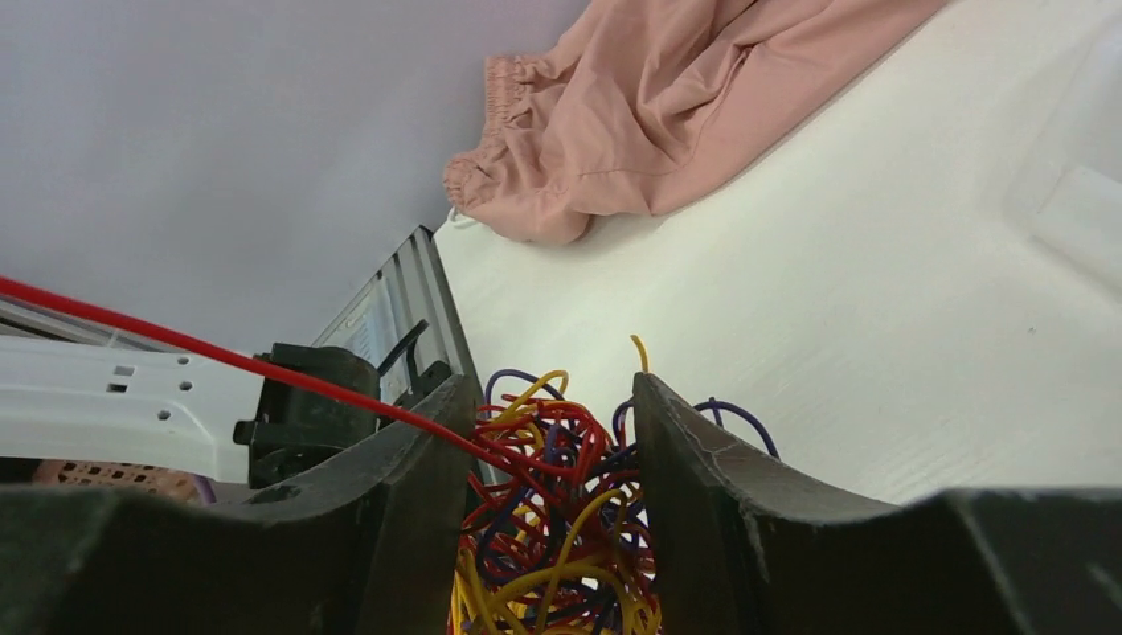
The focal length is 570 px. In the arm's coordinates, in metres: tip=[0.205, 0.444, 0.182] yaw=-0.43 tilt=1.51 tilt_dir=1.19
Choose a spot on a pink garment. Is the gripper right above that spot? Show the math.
Pink garment: pixel (633, 118)
Going straight down, the gripper lands at: (789, 524)
Gap right in the image ≈ -0.029 m
Gap up in the image ≈ 0.270 m
Image right, in the arm's axes = (cos(yaw), sin(yaw)) = (cos(-0.43), sin(-0.43)) = (0.909, -0.417)
Image up, in the arm's axes = (-sin(yaw), cos(yaw)) = (0.417, 0.909)
Move = gap right × image right + gap up × image up = -0.029 × (0.909, -0.417) + 0.270 × (0.417, 0.909) = (0.086, 0.258) m
New position = tip + move = (0.205, 0.444) + (0.086, 0.258) = (0.291, 0.702) m
Distance to move = √(0.086² + 0.258²) = 0.272 m
Lined up (within 0.02 m)? 0.272 ≥ 0.02, so no
